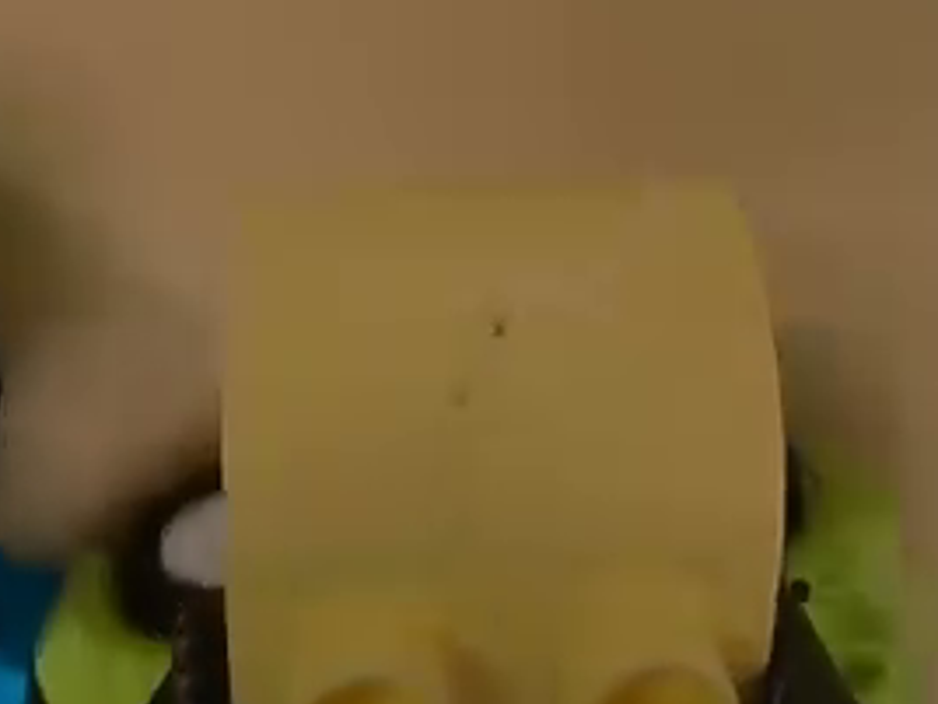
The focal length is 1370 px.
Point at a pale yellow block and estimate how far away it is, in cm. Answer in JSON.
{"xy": [505, 422], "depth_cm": 7.8}
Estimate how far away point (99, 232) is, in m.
0.15
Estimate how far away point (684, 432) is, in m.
0.08
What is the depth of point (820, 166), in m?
0.15
